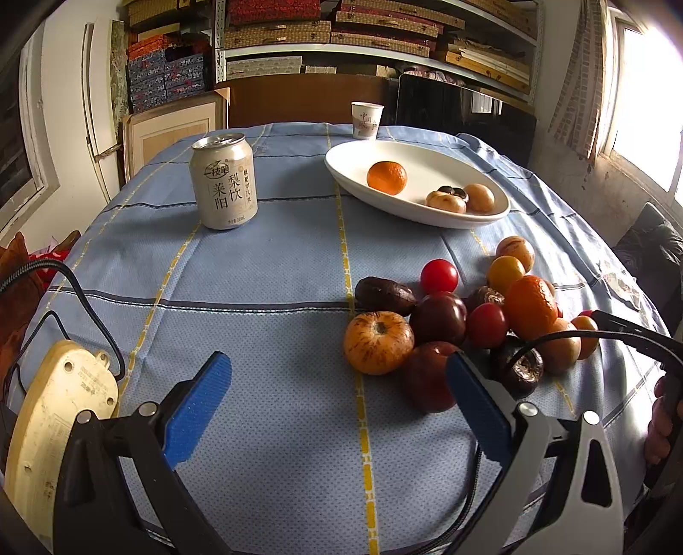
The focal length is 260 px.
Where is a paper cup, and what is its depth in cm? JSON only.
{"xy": [366, 114], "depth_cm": 47.8}
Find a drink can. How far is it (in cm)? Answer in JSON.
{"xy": [221, 164], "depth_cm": 19.9}
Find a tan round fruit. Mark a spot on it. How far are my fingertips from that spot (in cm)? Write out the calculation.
Where the fingertips would meet: pixel (337, 349), depth ≈ 13.1 cm
Tan round fruit: pixel (378, 340), depth ≈ 13.9 cm
Forward = object depth − fingertip depth = 13.9 − 13.1 = 0.8 cm
Right of the fingertips ≈ 2.2 cm
Down from the fingertips ≈ -0.3 cm
Total distance = √(forward² + right² + down²) = √(0.8² + 2.2² + (-0.3)²) = 2.4 cm
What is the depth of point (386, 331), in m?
0.142
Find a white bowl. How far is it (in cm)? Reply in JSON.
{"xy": [430, 170], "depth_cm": 39.4}
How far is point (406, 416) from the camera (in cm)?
13.0
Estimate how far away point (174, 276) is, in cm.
19.9
